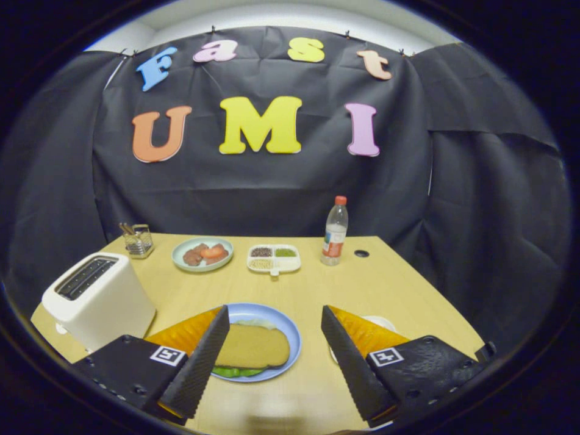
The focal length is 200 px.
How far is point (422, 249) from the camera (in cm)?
90.9
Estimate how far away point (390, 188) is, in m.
0.888
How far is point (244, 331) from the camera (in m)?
0.296
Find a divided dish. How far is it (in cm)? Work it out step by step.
Location: (274, 257)
Edges: (246, 260), (300, 260)
Size in pixels = 300 - 246 = 54 px
Physical size ~ 16.7 cm
Distance from the camera = focal length * physical size / size in pixels = 200 * 16.7 / 54 = 61.9 cm
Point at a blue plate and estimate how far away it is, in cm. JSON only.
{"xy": [286, 326], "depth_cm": 32.3}
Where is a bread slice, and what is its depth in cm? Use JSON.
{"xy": [254, 346], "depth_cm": 26.0}
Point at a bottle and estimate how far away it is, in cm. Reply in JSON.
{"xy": [336, 232], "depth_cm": 55.3}
